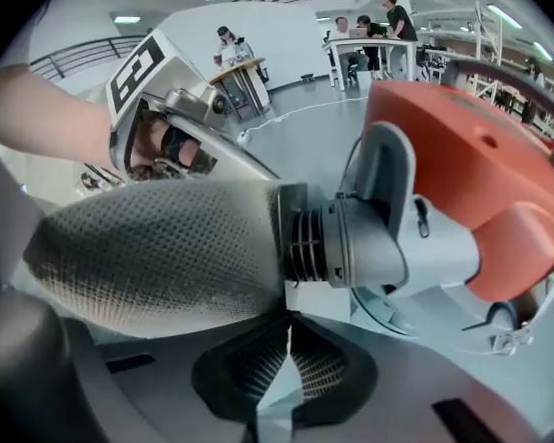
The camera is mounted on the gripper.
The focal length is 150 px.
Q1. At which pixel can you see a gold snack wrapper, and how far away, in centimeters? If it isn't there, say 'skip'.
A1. skip

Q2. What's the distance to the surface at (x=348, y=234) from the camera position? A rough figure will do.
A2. About 8cm.

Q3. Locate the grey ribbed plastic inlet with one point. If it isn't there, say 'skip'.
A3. (x=315, y=244)

